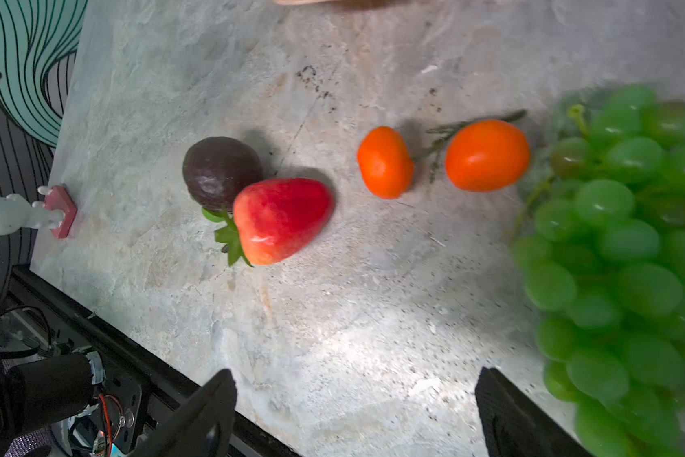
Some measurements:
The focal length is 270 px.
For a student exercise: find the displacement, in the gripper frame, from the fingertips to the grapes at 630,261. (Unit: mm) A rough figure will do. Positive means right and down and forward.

[+106, -30, +25]

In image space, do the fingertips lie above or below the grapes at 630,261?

below

